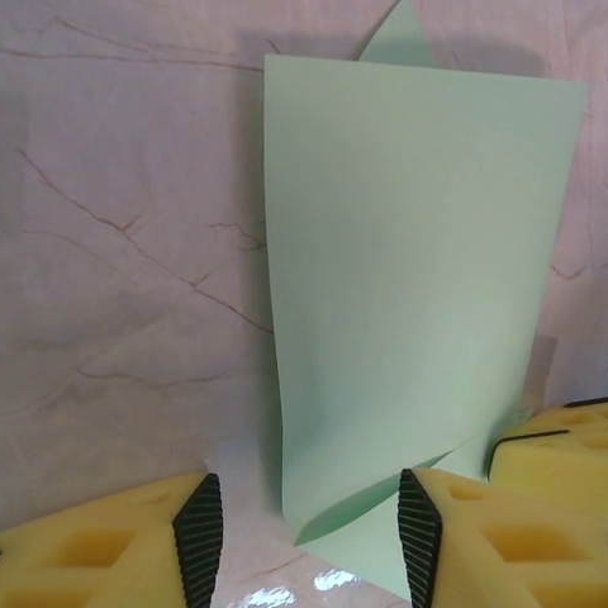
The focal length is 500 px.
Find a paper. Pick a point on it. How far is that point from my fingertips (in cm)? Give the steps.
Where the fingertips would meet: at (307, 493), depth: about 9.3 cm
Paper: at (416, 180), depth: about 10.4 cm
Ahead = object depth - fingertip depth = 10.4 - 9.3 = 1.1 cm
Right of the fingertips: about 2.3 cm
Down from the fingertips: about -6.1 cm
Distance = sqrt(ahead^2 + right^2 + down^2) = sqrt(1.1^2 + 2.3^2 + (-6.1)^2) = 6.6 cm
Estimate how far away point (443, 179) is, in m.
0.11
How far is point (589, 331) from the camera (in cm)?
18.2
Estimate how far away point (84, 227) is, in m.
0.07
